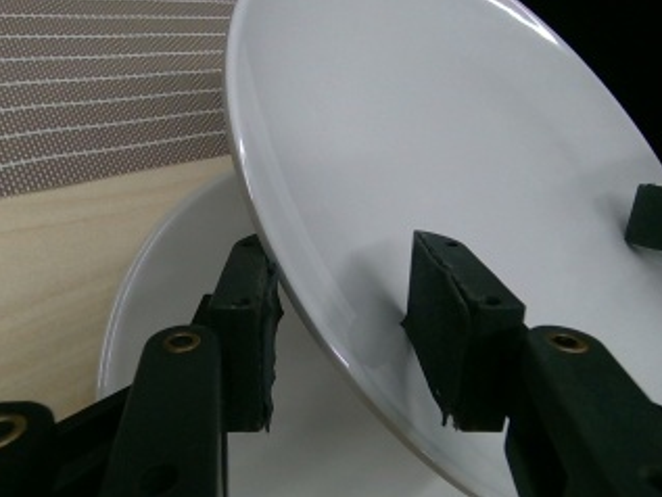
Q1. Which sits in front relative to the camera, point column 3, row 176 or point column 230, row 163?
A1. Point column 3, row 176.

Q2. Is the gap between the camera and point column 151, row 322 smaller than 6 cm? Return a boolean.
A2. False

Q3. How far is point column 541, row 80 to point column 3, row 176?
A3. ~22.1 cm.

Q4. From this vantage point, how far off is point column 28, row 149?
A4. ~16.9 cm.

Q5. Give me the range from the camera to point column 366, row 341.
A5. ~9.5 cm.

